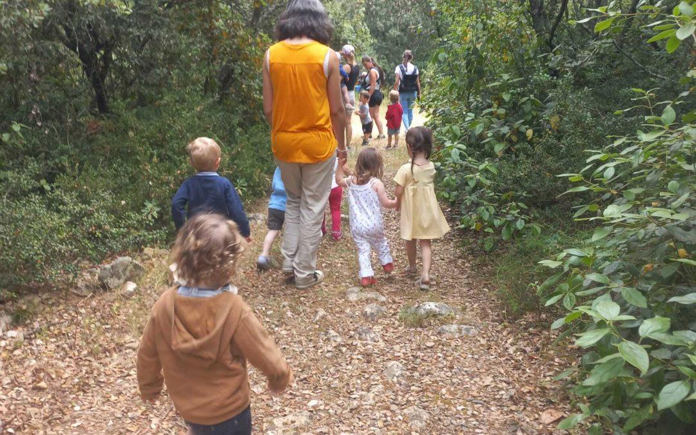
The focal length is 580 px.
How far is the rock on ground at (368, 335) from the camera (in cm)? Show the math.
Edges: (356, 332), (380, 337)
Real size ≈ 17.4 cm
Size in the image = √((380 - 356)² + (337 - 332)²) = 25 px
Depth = focal length × real size / size in the image = 580 × 17.4 / 25 = 403.7 cm
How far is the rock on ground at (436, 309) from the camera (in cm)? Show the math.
Edges: (413, 309), (452, 309)
Real size ≈ 30.2 cm
Size in the image = 452 - 413 = 39 px
Depth = focal length × real size / size in the image = 580 × 30.2 / 39 = 449.1 cm
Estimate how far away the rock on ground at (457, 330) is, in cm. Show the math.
Edges: (437, 330), (477, 330)
Real size ≈ 28.4 cm
Size in the image = 477 - 437 = 40 px
Depth = focal length × real size / size in the image = 580 × 28.4 / 40 = 411.8 cm
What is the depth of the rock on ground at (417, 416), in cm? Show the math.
Edges: (404, 416), (429, 416)
Real size ≈ 14.2 cm
Size in the image = 429 - 404 = 25 px
Depth = focal length × real size / size in the image = 580 × 14.2 / 25 = 329.4 cm
